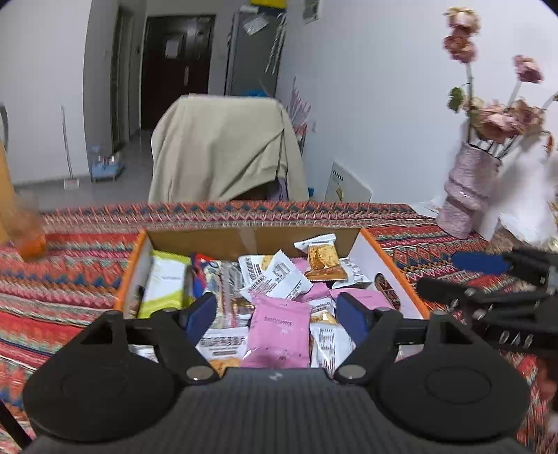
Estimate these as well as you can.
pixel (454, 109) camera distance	420 mm
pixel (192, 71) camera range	3468 mm
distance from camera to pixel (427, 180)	795 mm
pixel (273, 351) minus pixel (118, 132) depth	-2675 mm
